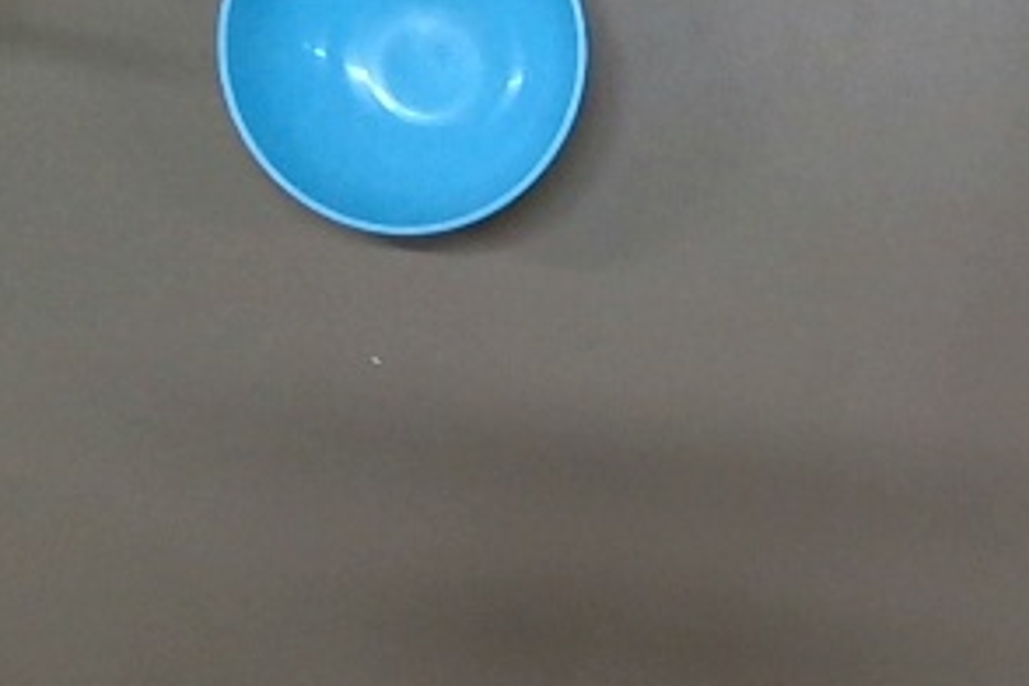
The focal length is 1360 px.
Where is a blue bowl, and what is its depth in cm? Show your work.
Position in the image: (404, 33)
Opposite edges: (218, 47), (586, 47)
Apparent span = 586 - 218 = 368 px
Real span ≈ 13.6 cm
Depth = focal length · real span / apparent span = 1360 · 13.6 / 368 = 50.3 cm
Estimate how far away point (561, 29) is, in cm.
51.1
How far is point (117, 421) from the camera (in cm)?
56.1
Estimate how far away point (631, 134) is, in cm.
54.7
